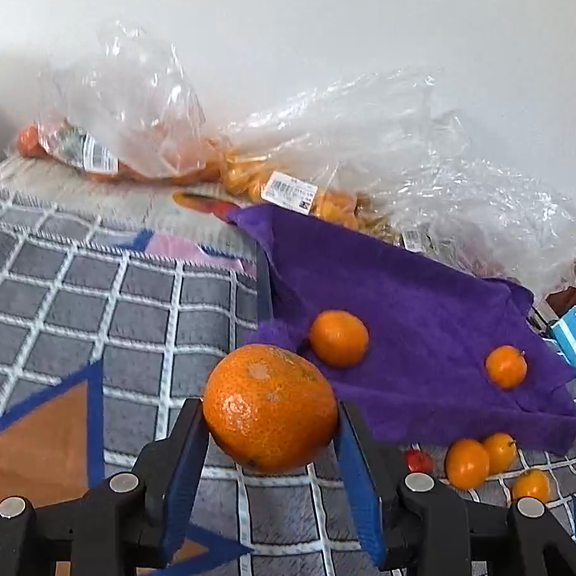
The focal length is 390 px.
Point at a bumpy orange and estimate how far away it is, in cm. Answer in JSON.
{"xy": [270, 407], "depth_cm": 9.9}
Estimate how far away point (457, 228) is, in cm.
41.3
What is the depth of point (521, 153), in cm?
48.0
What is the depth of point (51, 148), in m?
0.31
